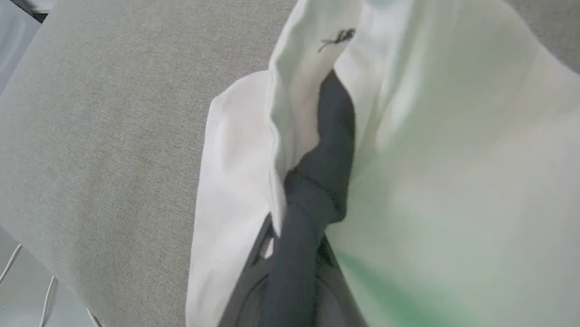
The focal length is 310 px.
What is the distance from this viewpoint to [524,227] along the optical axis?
13.2 centimetres

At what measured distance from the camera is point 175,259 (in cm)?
20.7

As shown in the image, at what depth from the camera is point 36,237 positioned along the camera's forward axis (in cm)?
30.3

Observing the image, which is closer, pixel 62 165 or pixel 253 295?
pixel 253 295

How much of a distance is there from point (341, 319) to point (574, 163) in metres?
0.15

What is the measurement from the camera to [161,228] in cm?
21.8

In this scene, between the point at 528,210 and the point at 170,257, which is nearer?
the point at 528,210

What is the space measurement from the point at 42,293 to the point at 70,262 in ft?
2.54

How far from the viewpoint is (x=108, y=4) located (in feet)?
1.26

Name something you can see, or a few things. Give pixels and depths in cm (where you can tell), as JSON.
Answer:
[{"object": "shirt", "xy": [454, 175]}, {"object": "cushion", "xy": [114, 113], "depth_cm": 28.2}]

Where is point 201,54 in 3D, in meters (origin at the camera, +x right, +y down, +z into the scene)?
(-0.075, -0.091, 0.261)

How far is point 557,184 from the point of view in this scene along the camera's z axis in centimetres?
13.6

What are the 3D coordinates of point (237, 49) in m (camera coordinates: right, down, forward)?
(-0.041, -0.090, 0.245)

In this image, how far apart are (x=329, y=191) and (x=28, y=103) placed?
0.45 meters

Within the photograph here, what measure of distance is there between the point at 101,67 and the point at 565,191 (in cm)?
39.2

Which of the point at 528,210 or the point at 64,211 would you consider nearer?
the point at 528,210

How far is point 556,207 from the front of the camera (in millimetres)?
133

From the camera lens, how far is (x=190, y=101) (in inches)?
9.66
